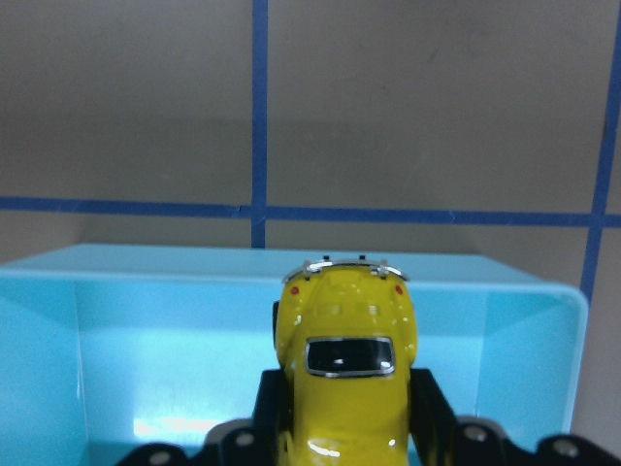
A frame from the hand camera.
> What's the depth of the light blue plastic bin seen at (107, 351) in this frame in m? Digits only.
0.335
